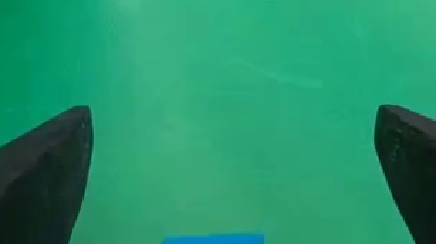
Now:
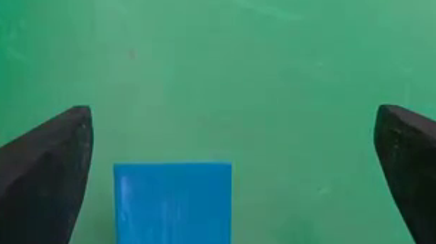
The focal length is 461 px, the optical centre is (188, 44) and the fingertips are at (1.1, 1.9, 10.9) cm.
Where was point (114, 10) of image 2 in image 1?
[151, 89]
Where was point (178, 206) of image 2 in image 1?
out of view
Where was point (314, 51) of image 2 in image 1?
[334, 115]
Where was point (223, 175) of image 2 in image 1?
out of view
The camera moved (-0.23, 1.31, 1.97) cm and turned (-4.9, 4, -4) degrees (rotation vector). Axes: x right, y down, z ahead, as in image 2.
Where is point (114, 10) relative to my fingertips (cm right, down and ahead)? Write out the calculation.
In image 1: (151, 89)
Lens distortion: small
Corrected for the turn = (151, 89) rotated by (4.9, -4, 4) degrees = (117, 46)
Parallax in y = 46 − 10 = 36 px
Pixels from centre = 46 − 44 = 2 px
Depth = (focal length × move down − pixels from centre × move ahead) / parallax = (461 × 1.31 − 2 × 1.97) / 36 = (603.91 − 3.94) / 36 = 599.97 / 36 = 16.7 cm
Right of the camera = (x − centre x) × depth / focal length = (114 − 188) × 16.7 / 461 = -2.7 cm
Down from the camera = (y − centre y) × depth / focal length = (10 − 44) × 16.7 / 461 = -1.2 cm
Offset = (right, down, depth) − fingertips = (-2.7, -1.2, 16.7) − (1.1, 1.9, 10.9) = (-3.8, -3.1, 5.8) cm
Between the fingers? no
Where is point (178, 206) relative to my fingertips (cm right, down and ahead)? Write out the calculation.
In image 1: out of view, so can't triangulate
Estimated depth ≈ 10.7 cm
Right of the camera = (x − centre x) × depth / focal length = (178 − 188) × 10.7 / 461 = -0.2 cm
Down from the camera = (y − centre y) × depth / focal length = (206 − 44) × 10.7 / 461 = 3.8 cm
Offset = (right, down, depth) − fingertips = (-0.2, 3.8, 10.7) − (1.1, 1.9, 10.9) = (-1.3, 1.9, -0.2) cm
Between the fingers? maybe
